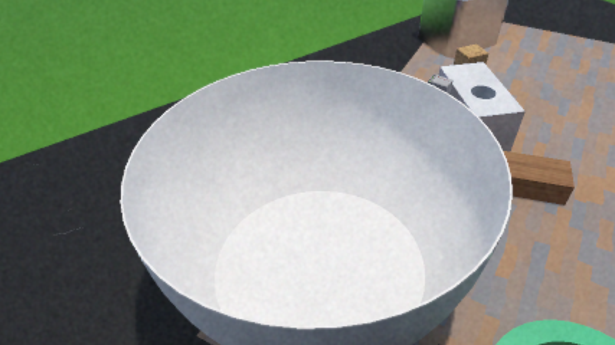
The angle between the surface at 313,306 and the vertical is 90 degrees.
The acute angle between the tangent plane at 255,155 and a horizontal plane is 70 degrees.
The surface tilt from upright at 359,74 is 2 degrees.
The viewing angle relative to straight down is 47 degrees.
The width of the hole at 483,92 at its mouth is 2 cm.
